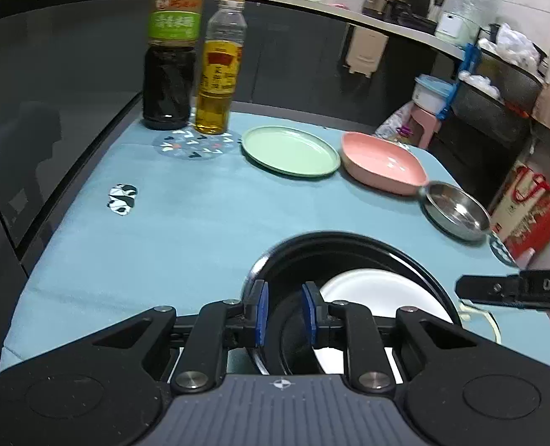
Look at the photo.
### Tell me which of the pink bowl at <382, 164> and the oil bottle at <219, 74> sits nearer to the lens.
the oil bottle

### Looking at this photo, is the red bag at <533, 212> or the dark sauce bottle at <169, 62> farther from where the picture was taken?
the red bag

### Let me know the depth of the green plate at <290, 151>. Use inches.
about 17.8 in

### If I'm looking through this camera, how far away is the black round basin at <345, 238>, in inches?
about 9.6 in

